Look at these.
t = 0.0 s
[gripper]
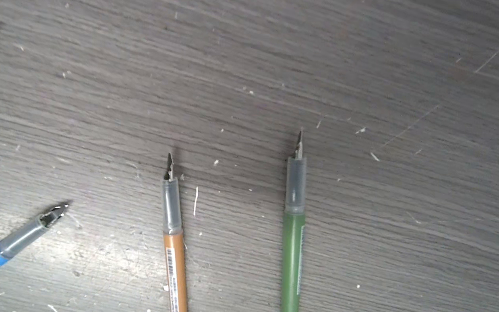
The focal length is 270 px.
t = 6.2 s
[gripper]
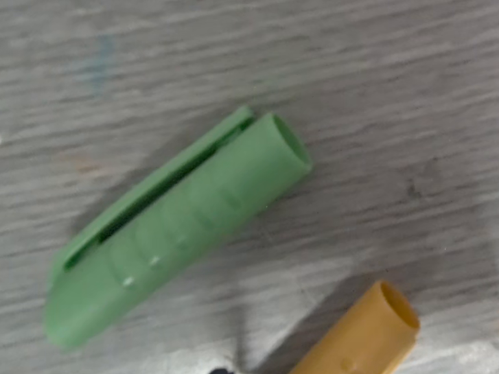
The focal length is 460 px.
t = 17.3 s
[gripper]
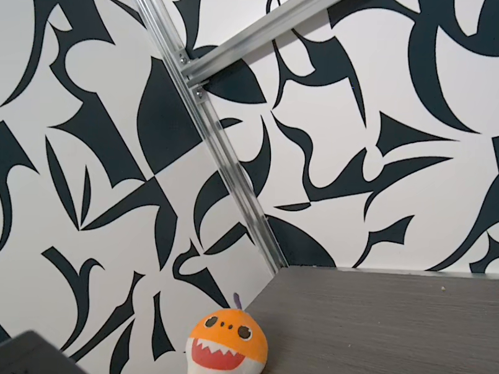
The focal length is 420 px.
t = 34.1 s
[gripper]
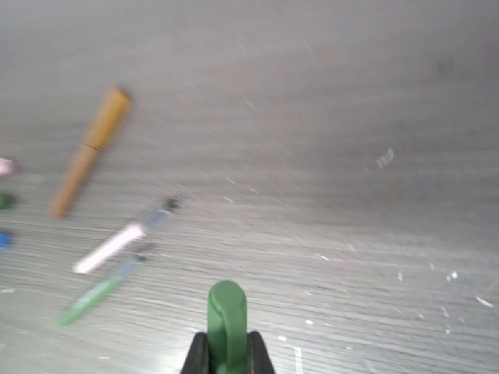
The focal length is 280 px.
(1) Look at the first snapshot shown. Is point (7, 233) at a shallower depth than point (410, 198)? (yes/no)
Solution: Yes
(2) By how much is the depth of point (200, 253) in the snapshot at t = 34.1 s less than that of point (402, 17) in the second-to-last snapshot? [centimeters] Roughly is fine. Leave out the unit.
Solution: 31
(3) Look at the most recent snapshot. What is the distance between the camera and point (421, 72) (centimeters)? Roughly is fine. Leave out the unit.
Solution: 19
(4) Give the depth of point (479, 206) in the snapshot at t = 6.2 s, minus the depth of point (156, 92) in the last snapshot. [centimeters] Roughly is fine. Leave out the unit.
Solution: -16
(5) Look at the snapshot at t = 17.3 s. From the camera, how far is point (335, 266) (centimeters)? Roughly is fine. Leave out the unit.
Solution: 82
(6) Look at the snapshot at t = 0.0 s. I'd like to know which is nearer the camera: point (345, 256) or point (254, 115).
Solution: point (254, 115)
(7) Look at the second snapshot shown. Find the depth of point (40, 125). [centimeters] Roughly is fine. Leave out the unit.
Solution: 10
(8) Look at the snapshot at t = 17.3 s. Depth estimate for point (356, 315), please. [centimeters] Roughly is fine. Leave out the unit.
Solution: 62
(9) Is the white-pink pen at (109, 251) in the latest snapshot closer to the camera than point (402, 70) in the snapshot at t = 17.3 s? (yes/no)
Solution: Yes
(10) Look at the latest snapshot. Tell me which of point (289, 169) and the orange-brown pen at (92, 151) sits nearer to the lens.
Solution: point (289, 169)
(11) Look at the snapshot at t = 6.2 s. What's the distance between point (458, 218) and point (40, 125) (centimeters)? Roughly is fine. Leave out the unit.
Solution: 9
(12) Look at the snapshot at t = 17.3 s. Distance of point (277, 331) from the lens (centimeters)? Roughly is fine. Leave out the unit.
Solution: 68
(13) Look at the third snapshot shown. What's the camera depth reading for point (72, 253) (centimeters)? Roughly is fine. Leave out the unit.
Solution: 68
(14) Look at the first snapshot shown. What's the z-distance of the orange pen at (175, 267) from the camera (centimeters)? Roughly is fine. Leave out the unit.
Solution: 15
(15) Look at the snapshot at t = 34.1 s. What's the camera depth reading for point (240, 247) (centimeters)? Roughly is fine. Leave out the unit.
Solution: 21
